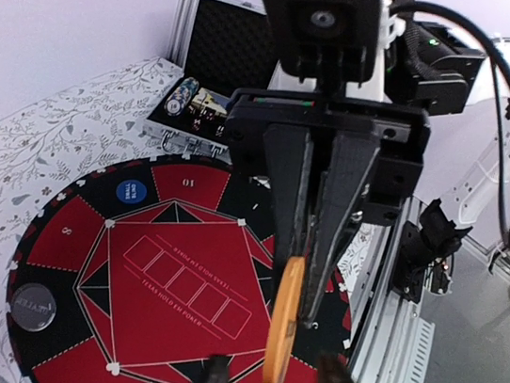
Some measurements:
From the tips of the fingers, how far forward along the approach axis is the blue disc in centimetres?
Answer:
35.9 centimeters
